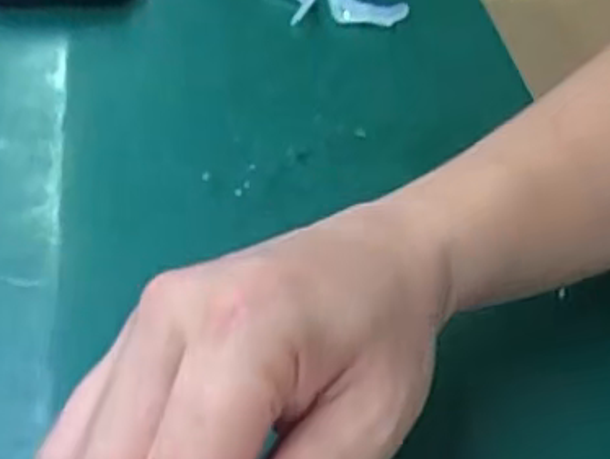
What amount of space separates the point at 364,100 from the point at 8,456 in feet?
0.813

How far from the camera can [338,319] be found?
240mm

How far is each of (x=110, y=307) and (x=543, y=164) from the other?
0.180 meters

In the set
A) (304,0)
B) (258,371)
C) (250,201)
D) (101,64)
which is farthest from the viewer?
(304,0)

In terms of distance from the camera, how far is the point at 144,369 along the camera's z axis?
9.33 inches

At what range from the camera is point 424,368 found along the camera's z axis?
0.268 metres

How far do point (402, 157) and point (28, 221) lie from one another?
17.9 centimetres

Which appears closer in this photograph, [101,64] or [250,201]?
[250,201]

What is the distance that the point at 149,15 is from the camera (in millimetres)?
523

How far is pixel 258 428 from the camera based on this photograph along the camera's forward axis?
0.221 meters

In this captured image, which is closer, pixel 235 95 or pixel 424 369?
pixel 424 369

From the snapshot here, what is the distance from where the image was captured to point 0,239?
0.402 m

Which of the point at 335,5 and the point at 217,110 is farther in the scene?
the point at 335,5

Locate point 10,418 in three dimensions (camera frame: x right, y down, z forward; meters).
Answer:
(-0.104, 0.067, 0.343)

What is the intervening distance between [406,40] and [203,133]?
0.147 metres

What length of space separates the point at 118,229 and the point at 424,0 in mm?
251

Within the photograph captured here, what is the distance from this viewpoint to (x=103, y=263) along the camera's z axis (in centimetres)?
39.4

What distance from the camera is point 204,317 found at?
23.4 cm

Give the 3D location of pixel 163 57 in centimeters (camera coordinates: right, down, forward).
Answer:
(-7.5, -9.1, 49.4)

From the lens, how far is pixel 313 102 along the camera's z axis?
47.8cm

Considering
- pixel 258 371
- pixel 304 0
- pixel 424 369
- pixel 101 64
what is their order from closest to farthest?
pixel 258 371 < pixel 424 369 < pixel 101 64 < pixel 304 0

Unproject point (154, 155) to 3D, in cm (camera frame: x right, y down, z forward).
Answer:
(-7.0, -3.4, 43.6)

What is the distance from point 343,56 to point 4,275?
22.3 cm
